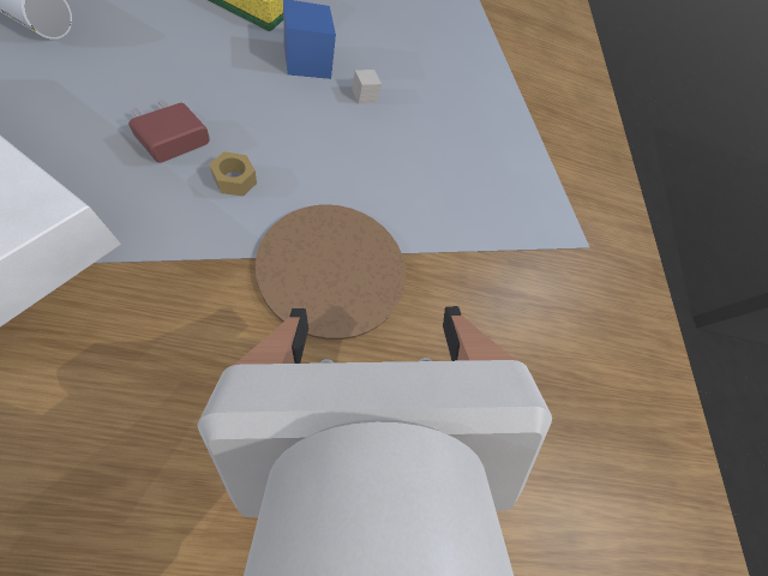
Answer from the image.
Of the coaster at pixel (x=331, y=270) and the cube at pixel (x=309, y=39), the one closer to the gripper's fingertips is the coaster.
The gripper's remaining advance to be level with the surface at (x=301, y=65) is 0.220 meters.
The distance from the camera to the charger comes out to 0.232 meters.
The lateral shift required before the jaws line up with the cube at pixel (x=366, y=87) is 0.006 meters left.
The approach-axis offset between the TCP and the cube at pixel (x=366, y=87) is 0.207 meters.
